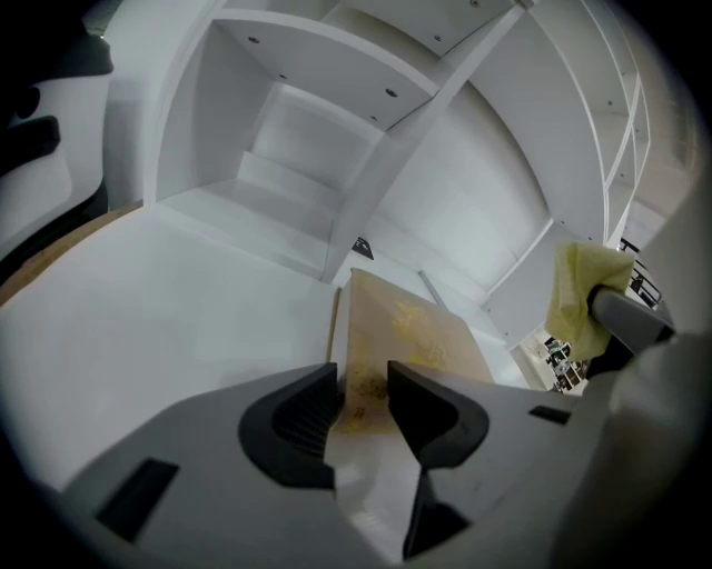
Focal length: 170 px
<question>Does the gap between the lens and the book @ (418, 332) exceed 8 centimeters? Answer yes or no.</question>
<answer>yes</answer>
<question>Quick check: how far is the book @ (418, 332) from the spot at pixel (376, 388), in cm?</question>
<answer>Best guess: 7.6 centimeters.</answer>
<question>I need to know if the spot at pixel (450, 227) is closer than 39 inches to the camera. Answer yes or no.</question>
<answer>yes</answer>
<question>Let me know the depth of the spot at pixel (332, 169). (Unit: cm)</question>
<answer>I'd estimate 34.2 centimeters.</answer>
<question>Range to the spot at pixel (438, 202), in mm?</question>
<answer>408 millimeters or so.</answer>
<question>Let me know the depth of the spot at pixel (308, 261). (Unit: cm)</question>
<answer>21.3 centimeters or so.</answer>
